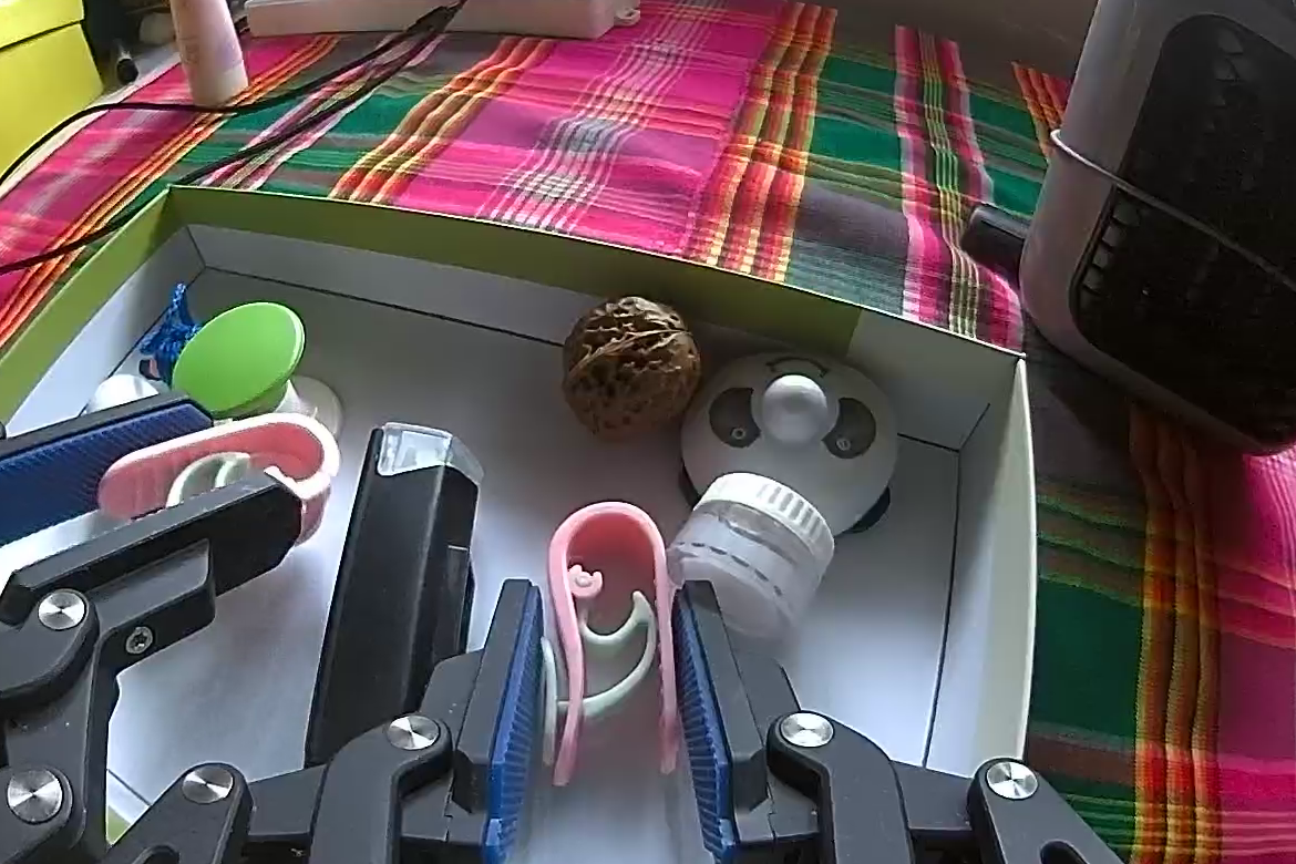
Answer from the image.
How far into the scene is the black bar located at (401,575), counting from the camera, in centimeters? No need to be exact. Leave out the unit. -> 11
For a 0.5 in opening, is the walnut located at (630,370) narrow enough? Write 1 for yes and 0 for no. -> 0
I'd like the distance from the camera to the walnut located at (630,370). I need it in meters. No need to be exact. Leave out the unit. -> 0.13
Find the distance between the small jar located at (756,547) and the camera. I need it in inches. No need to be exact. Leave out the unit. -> 4
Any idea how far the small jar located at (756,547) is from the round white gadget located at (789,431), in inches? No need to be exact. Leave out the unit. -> 1
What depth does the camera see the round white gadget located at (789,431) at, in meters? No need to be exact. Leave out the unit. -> 0.13
